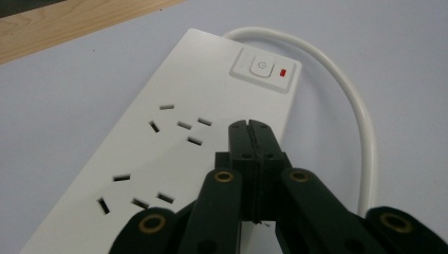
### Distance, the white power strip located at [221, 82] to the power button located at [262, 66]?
Approximately 3 cm.

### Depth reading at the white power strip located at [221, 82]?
Approximately 14 cm.

